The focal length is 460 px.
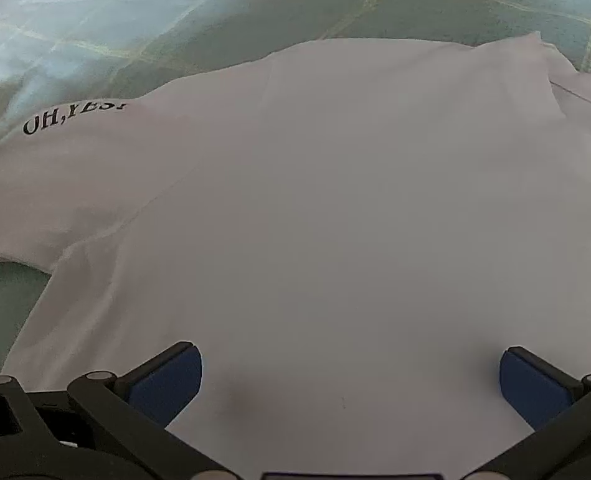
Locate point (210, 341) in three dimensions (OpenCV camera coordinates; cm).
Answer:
(-3.2, 3.7, 16.7)

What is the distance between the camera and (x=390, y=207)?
0.585 ft

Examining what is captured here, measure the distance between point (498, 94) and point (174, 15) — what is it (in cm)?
28.1

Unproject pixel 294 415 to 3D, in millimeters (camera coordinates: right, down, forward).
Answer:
(-1, 57, 144)

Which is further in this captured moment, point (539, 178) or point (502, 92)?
point (502, 92)

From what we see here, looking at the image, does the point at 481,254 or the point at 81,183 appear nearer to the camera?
the point at 481,254

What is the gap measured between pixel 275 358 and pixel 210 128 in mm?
131

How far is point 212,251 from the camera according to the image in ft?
0.622

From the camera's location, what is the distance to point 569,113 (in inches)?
7.19

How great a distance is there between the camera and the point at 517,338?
0.136 m

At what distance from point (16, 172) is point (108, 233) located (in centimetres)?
12.8

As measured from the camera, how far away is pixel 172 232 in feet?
0.661

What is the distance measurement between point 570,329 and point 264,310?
4.22 inches

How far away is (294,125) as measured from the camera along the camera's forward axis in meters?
0.218

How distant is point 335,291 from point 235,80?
0.151m

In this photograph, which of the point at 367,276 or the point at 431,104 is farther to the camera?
the point at 431,104

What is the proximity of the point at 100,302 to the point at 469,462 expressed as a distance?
0.159 metres

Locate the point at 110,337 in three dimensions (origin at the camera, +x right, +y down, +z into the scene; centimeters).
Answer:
(-7.8, 3.9, 18.0)

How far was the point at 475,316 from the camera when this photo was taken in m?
0.145

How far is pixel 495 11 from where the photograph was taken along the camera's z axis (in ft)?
0.821

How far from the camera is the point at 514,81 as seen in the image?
200 mm

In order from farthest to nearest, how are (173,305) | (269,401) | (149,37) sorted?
(149,37) > (173,305) > (269,401)

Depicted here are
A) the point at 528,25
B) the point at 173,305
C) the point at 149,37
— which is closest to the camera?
the point at 173,305
